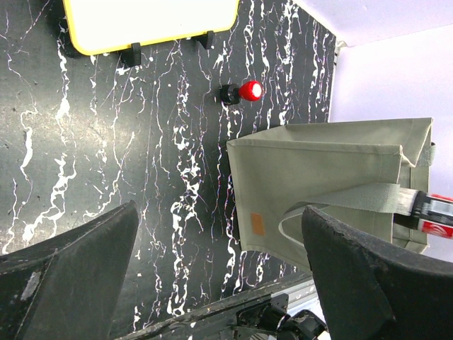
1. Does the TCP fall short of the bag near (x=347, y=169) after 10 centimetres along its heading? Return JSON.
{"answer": true}
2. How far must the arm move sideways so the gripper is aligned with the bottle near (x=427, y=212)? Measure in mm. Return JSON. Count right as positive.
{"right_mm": 300}
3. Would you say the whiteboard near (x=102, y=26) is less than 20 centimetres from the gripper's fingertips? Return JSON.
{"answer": false}
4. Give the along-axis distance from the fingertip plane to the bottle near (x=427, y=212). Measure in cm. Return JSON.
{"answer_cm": 13.2}
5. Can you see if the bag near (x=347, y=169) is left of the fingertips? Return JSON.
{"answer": false}
